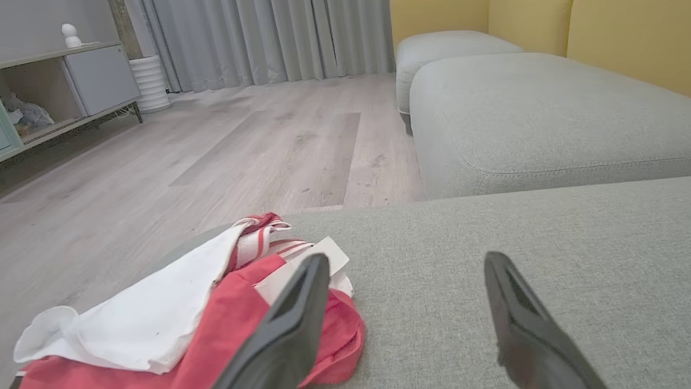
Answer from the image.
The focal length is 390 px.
Operator: Given the surface at (291, 336) and the surface at (371, 139), return the one closer to the camera.
Robot: Closer: the surface at (291, 336)
Operator: Estimate the distance between the camera and the surface at (377, 257). Round it.
Robot: Looks like 0.3 m.
Operator: Tell me the distance from the viewpoint to the surface at (169, 0). Round it.
Robot: I'd estimate 3.6 m.
Operator: From where the camera stands, is the surface at (85, 347) or the surface at (32, 120) closer?
Robot: The surface at (85, 347) is closest.
Operator: Now find how far the surface at (143, 117) is from the surface at (169, 0). Round it.
Robot: 1.2 m or so.
Operator: Along the viewing direction, how far away is the surface at (143, 117)? Round it.
Robot: Somewhere near 3.1 m.
Operator: Tell me the distance between the surface at (32, 120) and the surface at (377, 257). Round it.
Robot: ~2.5 m
